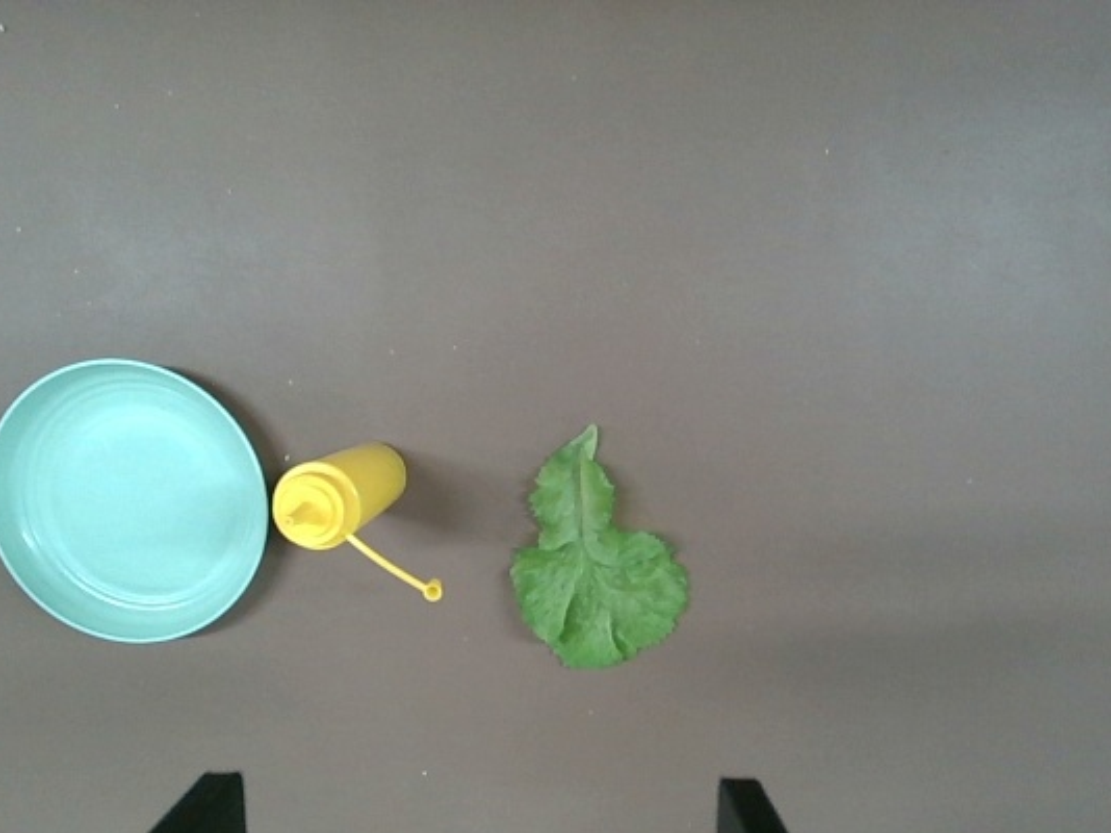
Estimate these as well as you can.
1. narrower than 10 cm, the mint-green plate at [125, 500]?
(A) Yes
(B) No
(B) No
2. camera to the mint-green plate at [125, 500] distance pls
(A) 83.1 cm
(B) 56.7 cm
(B) 56.7 cm
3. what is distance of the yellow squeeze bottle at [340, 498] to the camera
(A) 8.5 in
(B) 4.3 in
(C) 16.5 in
(C) 16.5 in
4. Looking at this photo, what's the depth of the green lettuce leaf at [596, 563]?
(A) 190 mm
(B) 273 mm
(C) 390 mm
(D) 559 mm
(D) 559 mm
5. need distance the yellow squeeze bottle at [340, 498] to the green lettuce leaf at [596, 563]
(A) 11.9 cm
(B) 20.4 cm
(B) 20.4 cm
